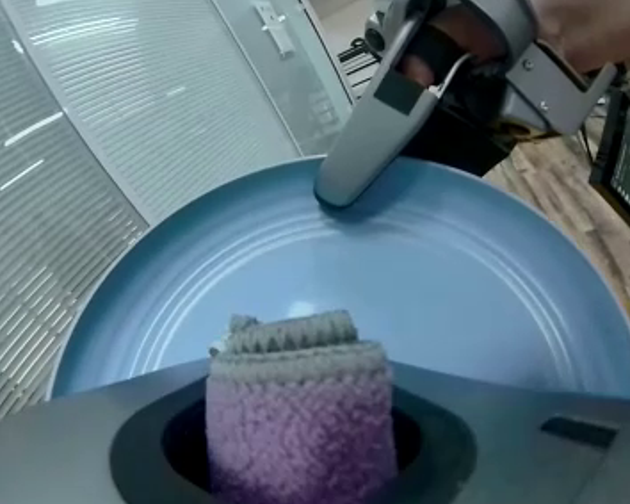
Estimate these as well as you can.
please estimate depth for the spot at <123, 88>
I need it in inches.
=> 25.7 in.
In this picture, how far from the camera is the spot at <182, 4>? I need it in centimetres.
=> 85.9 cm.
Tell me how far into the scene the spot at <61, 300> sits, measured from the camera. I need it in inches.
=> 19.8 in.
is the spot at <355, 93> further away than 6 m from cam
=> No.
